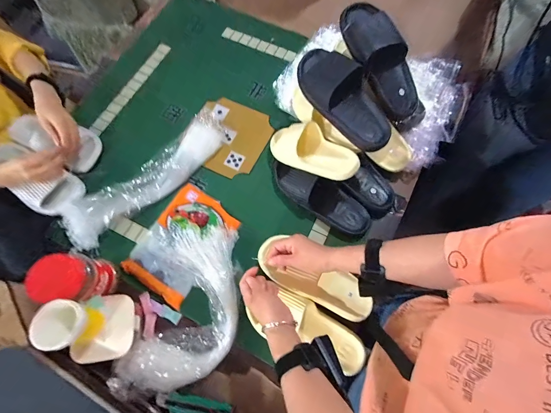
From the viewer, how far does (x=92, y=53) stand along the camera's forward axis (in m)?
1.04

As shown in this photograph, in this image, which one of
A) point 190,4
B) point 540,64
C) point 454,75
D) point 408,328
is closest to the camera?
point 408,328

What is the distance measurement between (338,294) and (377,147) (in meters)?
0.31

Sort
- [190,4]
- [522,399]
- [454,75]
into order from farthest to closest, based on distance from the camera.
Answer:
[190,4]
[454,75]
[522,399]

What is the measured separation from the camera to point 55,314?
435mm

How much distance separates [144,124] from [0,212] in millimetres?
380

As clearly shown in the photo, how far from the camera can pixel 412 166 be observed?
2.150 feet

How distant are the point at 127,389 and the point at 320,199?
51.7 cm

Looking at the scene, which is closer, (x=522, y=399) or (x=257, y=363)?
(x=522, y=399)

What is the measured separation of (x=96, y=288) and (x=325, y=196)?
51.1cm

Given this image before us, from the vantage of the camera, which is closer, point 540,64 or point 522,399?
point 522,399

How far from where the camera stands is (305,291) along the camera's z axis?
1.713ft

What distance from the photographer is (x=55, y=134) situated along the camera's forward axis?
1.986ft

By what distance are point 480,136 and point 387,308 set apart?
0.52 m

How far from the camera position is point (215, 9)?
832 mm

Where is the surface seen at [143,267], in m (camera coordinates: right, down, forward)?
(-0.289, 0.135, 0.585)

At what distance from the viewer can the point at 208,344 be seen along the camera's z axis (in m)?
0.53

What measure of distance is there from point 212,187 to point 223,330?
1.095ft

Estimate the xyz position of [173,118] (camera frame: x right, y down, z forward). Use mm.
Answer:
(-284, -246, 745)

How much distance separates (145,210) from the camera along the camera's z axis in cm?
63.5

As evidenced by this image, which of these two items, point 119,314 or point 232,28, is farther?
point 232,28

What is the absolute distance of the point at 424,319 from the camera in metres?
0.40

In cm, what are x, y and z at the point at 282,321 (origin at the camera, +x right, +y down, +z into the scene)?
(1.1, 17.6, 40.8)
